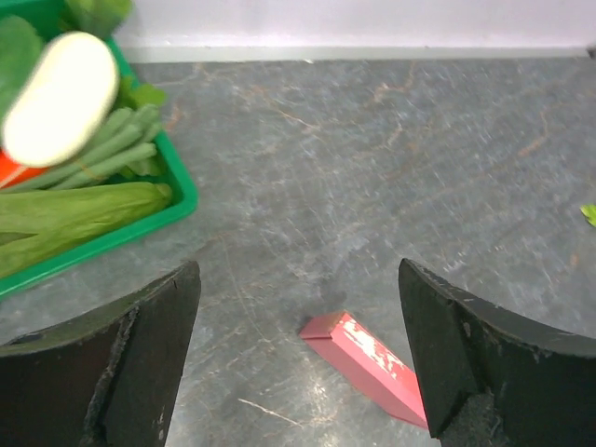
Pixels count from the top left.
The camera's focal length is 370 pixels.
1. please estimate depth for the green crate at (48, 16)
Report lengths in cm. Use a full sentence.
The range from the camera to the green crate at (48, 16) is 31.6 cm.
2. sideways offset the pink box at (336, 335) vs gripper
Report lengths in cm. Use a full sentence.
Measured sideways from the fingers, the position of the pink box at (336, 335) is 2.9 cm to the right.
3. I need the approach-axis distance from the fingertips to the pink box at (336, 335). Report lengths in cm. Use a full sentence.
For the fingertips to be even with the pink box at (336, 335), the arm must advance 4.1 cm.
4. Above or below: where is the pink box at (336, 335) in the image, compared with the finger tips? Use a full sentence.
The pink box at (336, 335) appears below the finger tips in the image.
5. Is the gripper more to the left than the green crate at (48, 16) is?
no
